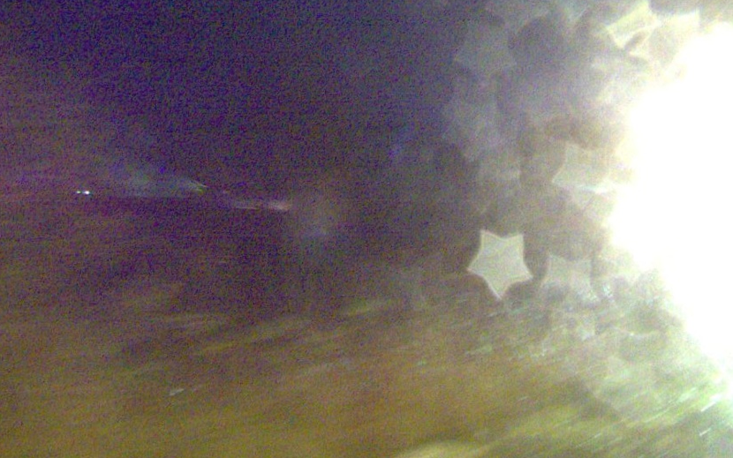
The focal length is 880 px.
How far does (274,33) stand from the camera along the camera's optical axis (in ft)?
164

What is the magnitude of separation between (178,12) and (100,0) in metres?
40.2

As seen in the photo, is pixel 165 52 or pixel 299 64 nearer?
pixel 299 64

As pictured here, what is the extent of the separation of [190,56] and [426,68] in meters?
18.9

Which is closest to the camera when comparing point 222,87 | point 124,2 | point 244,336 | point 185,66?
point 124,2

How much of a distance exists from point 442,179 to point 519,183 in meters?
19.1

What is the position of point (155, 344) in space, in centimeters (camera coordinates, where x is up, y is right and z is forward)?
(-348, -659, 2803)

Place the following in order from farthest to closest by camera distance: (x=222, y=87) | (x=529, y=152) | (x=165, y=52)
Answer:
(x=165, y=52) → (x=222, y=87) → (x=529, y=152)

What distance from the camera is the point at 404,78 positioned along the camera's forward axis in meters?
61.8

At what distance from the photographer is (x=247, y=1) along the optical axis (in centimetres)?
4754

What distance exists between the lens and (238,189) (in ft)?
102

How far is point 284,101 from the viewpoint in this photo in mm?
29186

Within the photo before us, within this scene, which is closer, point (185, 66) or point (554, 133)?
point (554, 133)

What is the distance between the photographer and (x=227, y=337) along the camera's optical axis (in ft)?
100

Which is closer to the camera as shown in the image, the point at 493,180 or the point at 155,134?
the point at 493,180

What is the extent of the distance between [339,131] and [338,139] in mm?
637

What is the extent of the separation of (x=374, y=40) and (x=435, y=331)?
122 feet

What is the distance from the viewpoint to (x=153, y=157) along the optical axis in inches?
2133

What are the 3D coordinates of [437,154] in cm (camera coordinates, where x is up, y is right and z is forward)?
(333, 333, 4059)

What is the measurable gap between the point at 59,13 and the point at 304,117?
21593 millimetres

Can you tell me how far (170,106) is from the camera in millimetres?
52953

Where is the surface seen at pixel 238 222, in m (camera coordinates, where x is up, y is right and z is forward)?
(0.23, -4.48, 31.13)

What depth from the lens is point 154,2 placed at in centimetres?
5211
